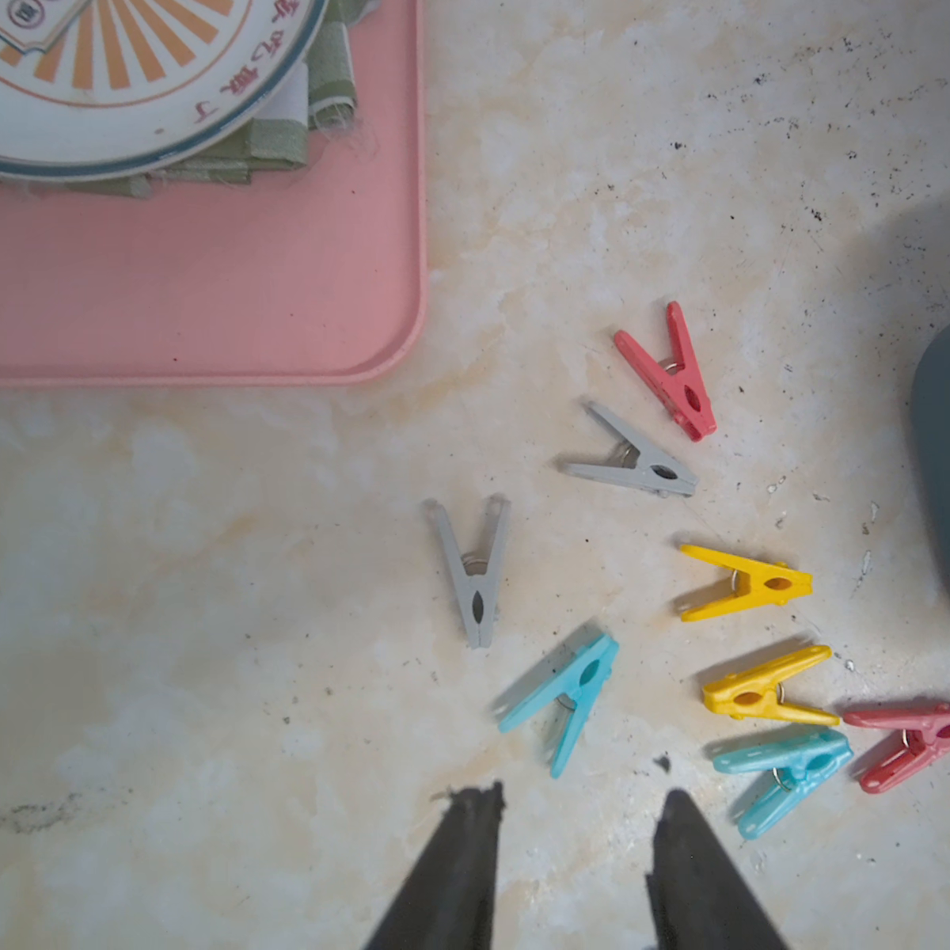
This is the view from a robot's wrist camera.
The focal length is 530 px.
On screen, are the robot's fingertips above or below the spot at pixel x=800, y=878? Above
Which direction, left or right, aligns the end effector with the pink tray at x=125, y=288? Left
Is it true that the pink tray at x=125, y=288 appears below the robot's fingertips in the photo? No
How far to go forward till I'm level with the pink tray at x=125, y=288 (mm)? 167 mm
